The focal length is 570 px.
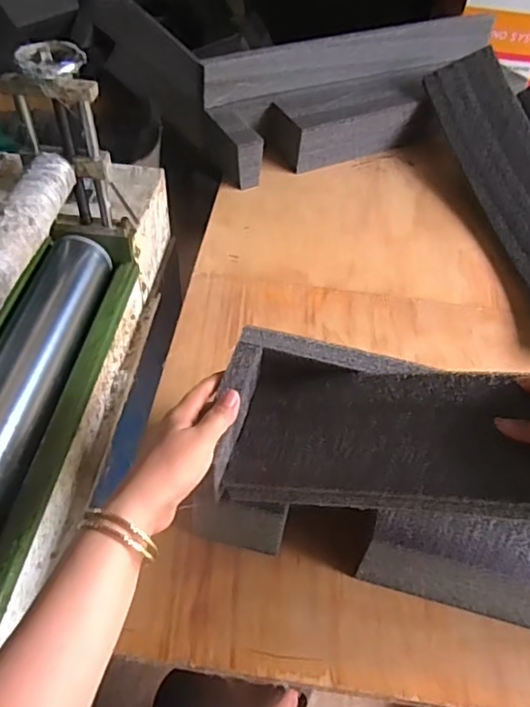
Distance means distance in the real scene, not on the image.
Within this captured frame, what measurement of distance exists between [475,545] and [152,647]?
0.289 m

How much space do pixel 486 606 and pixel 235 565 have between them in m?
0.231

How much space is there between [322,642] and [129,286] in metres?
0.458

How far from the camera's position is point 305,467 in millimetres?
464

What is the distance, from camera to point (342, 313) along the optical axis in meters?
0.768

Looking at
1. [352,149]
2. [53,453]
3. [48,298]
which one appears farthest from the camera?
[352,149]

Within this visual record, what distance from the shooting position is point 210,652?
50.3 centimetres

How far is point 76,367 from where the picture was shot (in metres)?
0.633

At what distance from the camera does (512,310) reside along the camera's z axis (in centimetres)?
79.4

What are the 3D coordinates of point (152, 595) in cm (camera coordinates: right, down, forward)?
(-10.3, 22.0, 52.7)

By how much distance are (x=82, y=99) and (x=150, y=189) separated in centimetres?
21.2

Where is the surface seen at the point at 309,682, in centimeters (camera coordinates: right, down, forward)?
(3.8, 27.7, 49.2)

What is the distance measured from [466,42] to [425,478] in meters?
1.011

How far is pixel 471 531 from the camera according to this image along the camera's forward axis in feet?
1.631

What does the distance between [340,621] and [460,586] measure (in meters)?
0.110

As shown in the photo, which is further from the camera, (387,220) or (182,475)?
(387,220)

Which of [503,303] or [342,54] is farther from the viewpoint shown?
[342,54]

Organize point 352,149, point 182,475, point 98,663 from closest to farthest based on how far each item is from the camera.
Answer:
point 98,663
point 182,475
point 352,149

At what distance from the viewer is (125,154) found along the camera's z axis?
1600mm

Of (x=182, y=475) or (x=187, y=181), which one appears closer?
(x=182, y=475)

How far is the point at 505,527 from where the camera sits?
0.502m

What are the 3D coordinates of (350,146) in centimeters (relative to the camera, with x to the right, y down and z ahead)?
(15.0, -36.2, 99.7)

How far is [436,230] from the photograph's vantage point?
2.929ft
